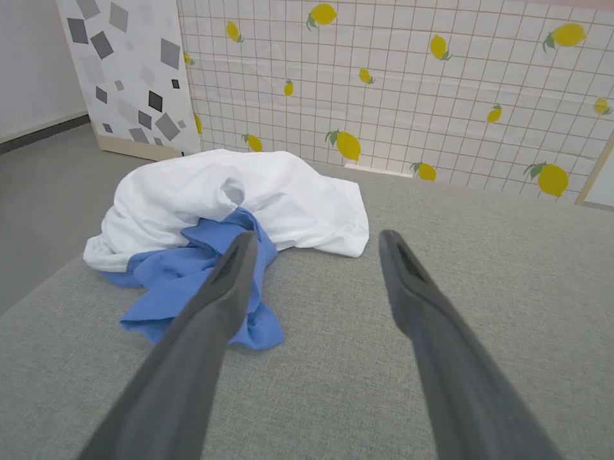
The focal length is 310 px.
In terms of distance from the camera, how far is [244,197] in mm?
308

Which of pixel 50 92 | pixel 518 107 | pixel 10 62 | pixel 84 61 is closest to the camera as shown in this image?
pixel 518 107

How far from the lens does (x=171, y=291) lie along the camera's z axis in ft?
0.764

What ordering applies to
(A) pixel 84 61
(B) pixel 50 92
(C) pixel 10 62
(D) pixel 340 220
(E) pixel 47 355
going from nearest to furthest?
(E) pixel 47 355, (D) pixel 340 220, (A) pixel 84 61, (C) pixel 10 62, (B) pixel 50 92

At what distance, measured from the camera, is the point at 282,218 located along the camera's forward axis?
1.024 feet

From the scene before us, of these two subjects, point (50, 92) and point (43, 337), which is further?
point (50, 92)

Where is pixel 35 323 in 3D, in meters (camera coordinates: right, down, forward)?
(-0.241, 0.083, 0.270)

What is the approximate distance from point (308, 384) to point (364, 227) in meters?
0.174

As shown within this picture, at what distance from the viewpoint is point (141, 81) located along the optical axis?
3.554 feet

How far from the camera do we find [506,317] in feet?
0.847

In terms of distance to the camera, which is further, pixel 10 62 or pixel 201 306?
pixel 10 62

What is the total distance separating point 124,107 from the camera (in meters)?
1.173

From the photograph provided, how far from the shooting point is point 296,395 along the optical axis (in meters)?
0.215

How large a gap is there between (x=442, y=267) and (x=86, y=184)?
1.275 m

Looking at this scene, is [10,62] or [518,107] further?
[10,62]

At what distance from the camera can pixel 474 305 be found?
0.268m

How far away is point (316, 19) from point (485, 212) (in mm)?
720

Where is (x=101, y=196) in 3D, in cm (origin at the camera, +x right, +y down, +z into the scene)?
(-71.4, -11.7, 106.8)

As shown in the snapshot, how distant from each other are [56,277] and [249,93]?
0.844 m

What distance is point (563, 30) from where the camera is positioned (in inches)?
26.34

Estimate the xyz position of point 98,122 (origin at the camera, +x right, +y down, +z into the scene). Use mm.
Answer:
(-867, -445, 1260)

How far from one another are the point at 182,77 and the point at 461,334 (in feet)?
3.906

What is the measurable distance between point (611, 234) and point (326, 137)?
0.770 m
